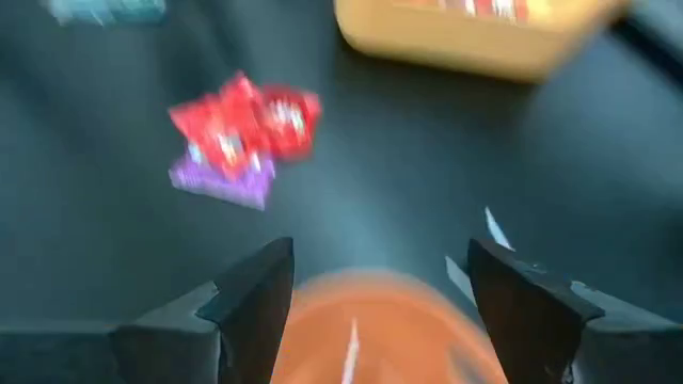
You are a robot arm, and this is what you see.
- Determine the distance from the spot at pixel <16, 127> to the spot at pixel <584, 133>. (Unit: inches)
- Estimated: 20.8 inches.
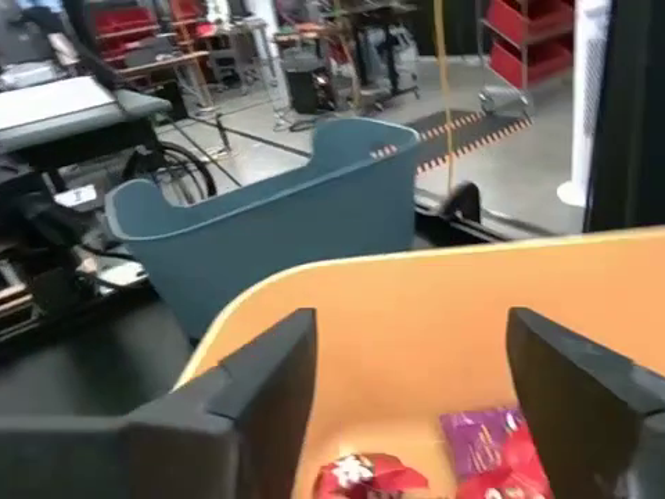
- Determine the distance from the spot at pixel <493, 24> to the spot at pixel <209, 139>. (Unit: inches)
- Estimated: 100.5 inches.
